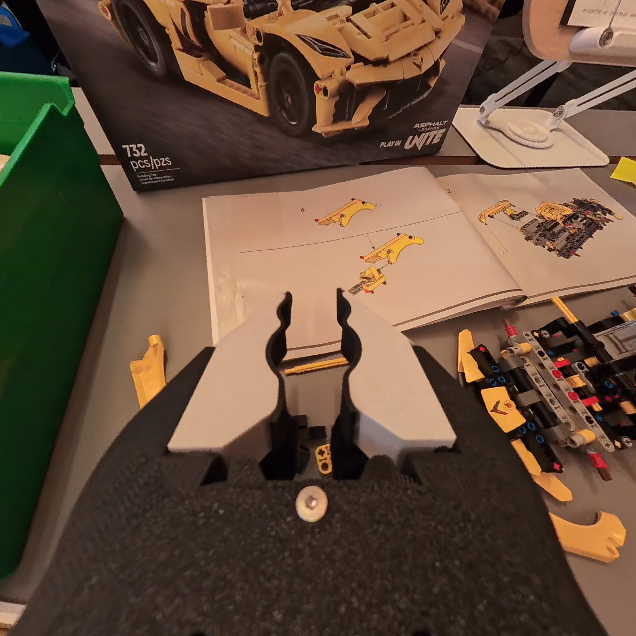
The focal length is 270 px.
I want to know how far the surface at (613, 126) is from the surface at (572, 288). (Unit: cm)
Somewhere around 48.1 centimeters.
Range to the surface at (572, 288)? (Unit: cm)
Roughly 26.4 centimeters from the viewpoint.
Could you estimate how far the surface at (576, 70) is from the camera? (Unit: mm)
Maybe 2740 millimeters.
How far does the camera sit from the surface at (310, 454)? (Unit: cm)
About 17.5 centimeters from the camera.
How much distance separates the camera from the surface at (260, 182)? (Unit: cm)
The camera is 30.5 centimeters from the surface at (260, 182).
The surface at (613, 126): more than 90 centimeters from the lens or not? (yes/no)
no
